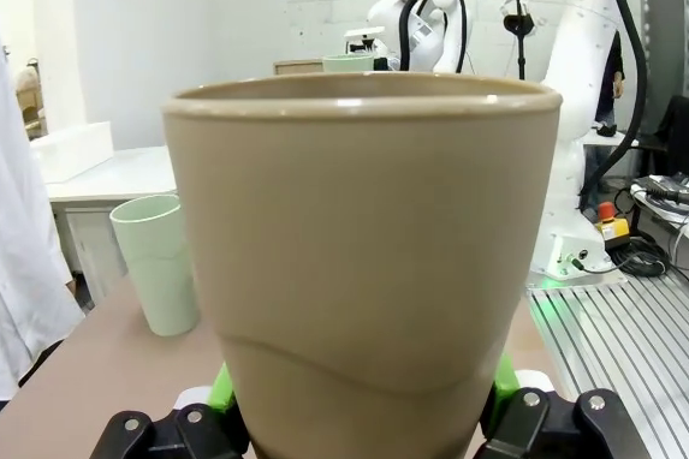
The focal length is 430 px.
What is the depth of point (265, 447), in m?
0.10
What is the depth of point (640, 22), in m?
2.90
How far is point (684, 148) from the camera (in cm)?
218.8
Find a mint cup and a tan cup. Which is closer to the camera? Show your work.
Mint cup: pixel (148, 225), depth ≈ 44.3 cm
Tan cup: pixel (362, 209), depth ≈ 5.8 cm
Comparison: 5.8 < 44.3
Closer: tan cup
